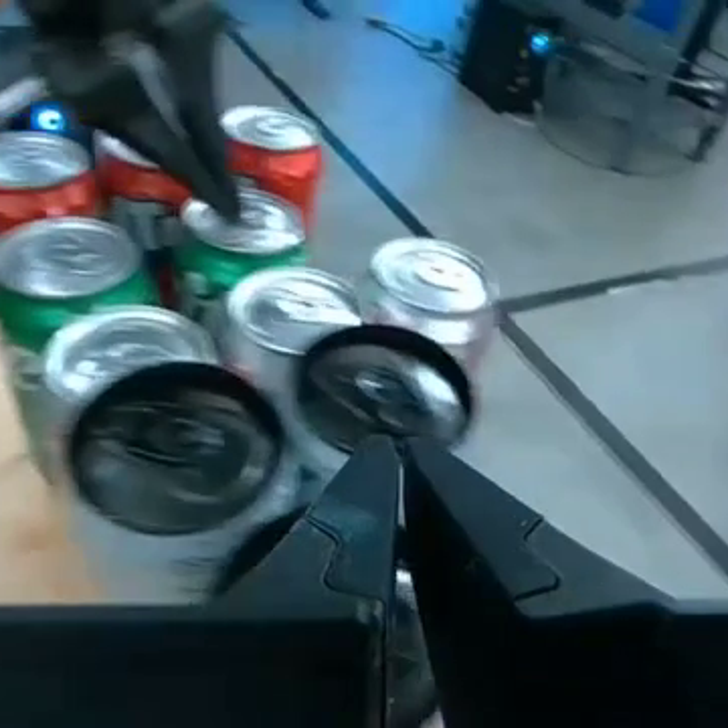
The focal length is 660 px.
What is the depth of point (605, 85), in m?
3.447
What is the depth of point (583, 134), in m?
3.234
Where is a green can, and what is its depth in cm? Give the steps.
Pixel: (225, 251)
Edges: (176, 265), (304, 241)
Apparent size = sqrt((304 - 176)**2 + (265 - 241)**2) = 130 px
True size ~ 5.7 cm
Distance = focal length * true size / apparent size = 660 * 5.7 / 130 = 28.9 cm
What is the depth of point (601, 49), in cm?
337.7
